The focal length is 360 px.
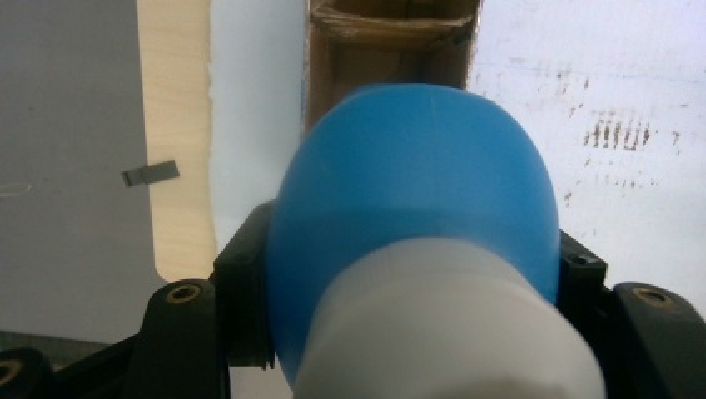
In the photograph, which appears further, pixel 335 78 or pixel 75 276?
pixel 75 276

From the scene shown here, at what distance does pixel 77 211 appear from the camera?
1.094m

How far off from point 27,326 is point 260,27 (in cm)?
143.0

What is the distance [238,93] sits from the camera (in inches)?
15.48

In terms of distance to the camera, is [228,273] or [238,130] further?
[238,130]

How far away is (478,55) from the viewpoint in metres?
0.379

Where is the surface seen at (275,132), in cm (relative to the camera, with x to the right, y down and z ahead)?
(-8.7, -7.5, 40.2)

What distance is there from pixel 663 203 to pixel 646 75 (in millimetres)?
152

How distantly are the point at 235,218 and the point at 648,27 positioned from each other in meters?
0.493

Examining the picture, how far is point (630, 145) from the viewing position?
1.328ft

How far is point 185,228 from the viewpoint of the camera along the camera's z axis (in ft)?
1.476

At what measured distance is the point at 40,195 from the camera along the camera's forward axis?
1.081m

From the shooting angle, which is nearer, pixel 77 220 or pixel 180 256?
pixel 180 256

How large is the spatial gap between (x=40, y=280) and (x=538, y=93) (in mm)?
1485

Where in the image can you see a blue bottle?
[417,182]

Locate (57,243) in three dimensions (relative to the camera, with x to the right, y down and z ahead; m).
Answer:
(-0.929, 0.137, 1.124)

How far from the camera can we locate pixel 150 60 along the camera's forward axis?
39.7 centimetres

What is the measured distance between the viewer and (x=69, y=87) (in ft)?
3.247
